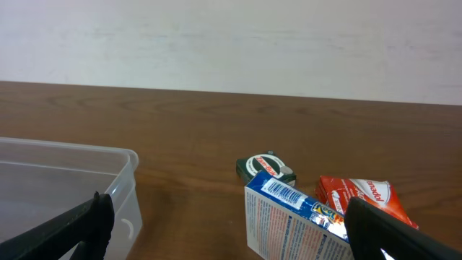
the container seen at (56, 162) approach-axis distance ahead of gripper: 15.5 cm
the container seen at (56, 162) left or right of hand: left
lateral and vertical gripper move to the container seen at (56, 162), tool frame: left: 20.1 cm, down: 7.6 cm
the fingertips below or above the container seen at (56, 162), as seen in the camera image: below
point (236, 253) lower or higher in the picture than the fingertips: lower
